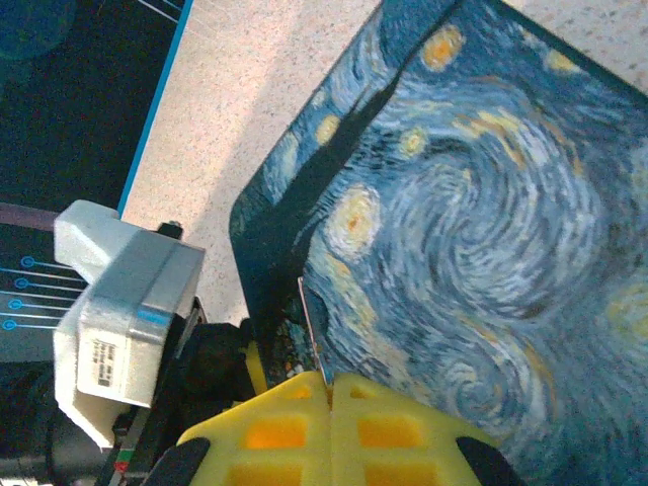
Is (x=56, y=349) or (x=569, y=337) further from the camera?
(x=56, y=349)

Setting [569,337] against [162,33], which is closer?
[569,337]

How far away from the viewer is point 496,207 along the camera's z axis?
0.089 m

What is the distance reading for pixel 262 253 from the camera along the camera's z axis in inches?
6.12

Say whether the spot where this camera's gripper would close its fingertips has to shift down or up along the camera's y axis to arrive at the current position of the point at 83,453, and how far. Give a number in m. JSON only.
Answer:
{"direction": "down", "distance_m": 0.047}

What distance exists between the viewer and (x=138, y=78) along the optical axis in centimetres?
61.4

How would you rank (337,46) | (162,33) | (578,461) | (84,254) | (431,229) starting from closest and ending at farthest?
(578,461) < (431,229) < (84,254) < (337,46) < (162,33)

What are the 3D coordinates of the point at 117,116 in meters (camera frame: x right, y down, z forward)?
(-0.325, -0.204, 0.616)

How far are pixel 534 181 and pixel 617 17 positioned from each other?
117mm

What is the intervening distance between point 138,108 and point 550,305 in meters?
0.691

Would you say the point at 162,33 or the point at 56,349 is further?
the point at 162,33

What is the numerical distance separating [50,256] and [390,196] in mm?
687

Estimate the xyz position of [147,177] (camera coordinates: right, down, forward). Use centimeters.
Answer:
(-24.3, -9.5, 53.7)

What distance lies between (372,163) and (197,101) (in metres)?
0.399

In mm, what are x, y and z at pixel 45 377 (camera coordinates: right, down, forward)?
(-128, 59, 179)

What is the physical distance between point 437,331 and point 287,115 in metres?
0.250

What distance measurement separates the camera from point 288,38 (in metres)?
0.331

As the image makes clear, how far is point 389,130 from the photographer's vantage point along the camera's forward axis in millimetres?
118

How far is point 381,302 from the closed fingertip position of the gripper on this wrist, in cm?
2.8

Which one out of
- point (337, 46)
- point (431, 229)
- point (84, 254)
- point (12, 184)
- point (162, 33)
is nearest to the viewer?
point (431, 229)

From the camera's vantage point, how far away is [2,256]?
1.926 feet

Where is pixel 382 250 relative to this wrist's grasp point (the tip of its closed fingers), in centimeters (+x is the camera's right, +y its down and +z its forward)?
(1.4, -3.4, 1.8)

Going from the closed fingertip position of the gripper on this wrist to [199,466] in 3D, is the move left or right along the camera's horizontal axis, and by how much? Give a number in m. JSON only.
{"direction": "left", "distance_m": 0.020}

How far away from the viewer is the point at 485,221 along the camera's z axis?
0.297ft

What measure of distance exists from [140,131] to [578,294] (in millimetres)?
696

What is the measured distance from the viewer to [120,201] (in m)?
0.651

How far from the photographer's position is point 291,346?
0.133 meters
